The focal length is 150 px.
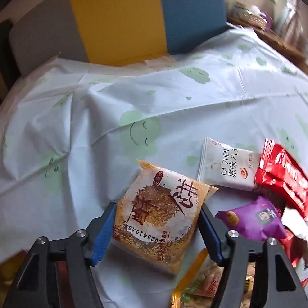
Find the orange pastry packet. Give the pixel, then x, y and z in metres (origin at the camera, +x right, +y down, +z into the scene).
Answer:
(160, 213), at (0.004, 0.042, 0.098)

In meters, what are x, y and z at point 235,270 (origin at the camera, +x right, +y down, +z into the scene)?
(0.035, 0.050, 0.040)

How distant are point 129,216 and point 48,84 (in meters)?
0.34

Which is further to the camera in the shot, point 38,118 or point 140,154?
point 38,118

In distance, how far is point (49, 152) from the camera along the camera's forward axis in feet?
0.52

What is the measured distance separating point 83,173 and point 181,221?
10.8cm

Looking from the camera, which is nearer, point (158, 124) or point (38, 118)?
point (158, 124)

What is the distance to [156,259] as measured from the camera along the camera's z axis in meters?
0.09

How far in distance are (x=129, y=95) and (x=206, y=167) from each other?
0.448 ft

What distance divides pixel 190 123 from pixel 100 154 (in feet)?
0.34

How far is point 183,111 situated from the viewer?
0.542 feet

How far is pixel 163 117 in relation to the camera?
0.525ft

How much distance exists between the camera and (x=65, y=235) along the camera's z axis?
11.4 centimetres

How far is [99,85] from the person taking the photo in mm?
213

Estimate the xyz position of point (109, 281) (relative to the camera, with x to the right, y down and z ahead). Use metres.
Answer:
(-0.043, 0.118, 0.093)

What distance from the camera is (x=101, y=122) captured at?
6.36 inches

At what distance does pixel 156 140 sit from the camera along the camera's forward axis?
14.9cm
